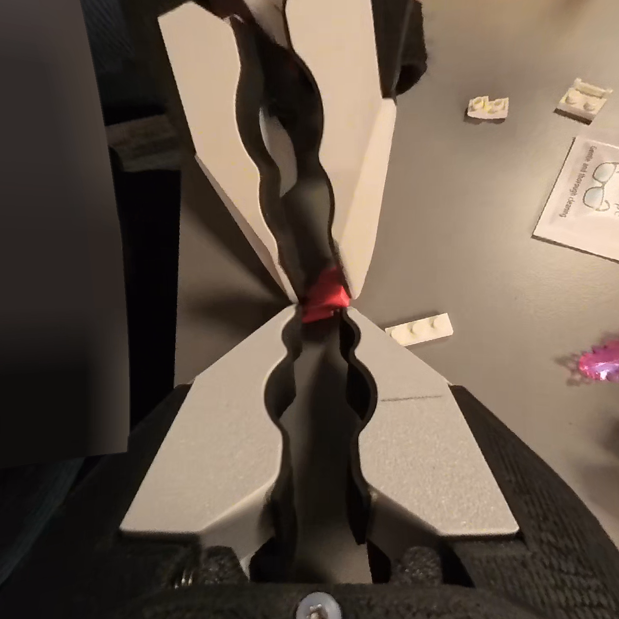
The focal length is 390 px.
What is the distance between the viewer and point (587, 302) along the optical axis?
141 millimetres

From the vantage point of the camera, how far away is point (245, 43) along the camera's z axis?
13.7 centimetres

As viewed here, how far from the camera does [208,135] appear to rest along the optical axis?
0.14 metres

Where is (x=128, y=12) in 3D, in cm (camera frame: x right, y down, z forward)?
(-5.8, -9.5, 14.0)

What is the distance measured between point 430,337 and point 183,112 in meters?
0.12

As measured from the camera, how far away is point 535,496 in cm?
6.5

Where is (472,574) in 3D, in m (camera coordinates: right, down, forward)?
(0.024, 0.040, 0.054)

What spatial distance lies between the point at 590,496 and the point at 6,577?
0.27m

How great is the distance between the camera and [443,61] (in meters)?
0.20

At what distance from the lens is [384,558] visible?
0.394 feet

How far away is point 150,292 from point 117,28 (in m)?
0.16

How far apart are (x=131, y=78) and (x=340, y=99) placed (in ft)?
0.90

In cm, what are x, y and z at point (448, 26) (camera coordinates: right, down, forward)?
(7.1, -14.2, 21.2)

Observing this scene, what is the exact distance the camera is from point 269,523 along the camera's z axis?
2.73 inches

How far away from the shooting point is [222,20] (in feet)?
0.43

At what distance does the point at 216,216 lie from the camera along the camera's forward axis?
7.66 inches

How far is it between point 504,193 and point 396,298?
6.4 cm
